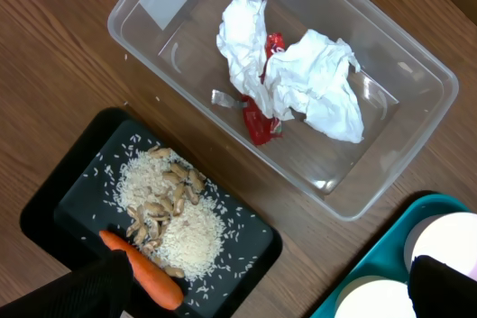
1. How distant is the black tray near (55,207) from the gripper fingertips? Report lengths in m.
0.392
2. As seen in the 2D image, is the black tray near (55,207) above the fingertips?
yes
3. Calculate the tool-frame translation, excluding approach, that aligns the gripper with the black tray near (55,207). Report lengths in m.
left 0.277 and down 0.143
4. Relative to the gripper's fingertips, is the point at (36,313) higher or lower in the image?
lower
